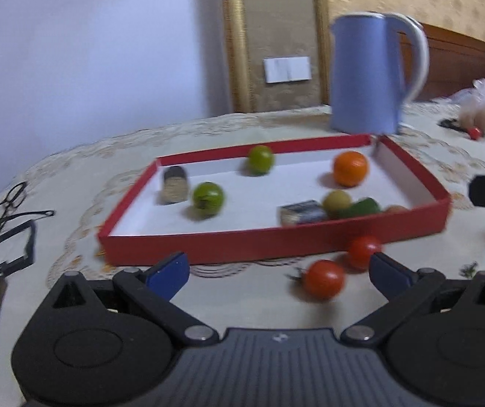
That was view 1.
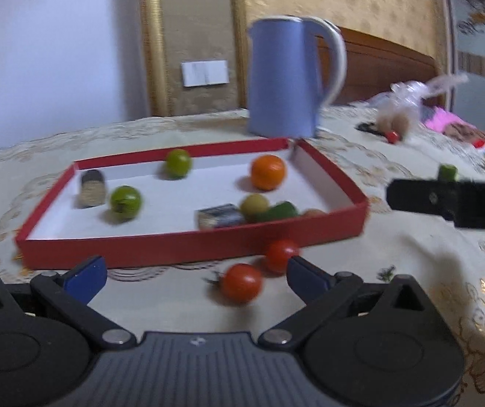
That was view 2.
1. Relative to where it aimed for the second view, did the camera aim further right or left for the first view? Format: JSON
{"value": "left"}
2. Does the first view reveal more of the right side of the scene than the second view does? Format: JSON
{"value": "no"}
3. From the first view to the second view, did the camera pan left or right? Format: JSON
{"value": "right"}
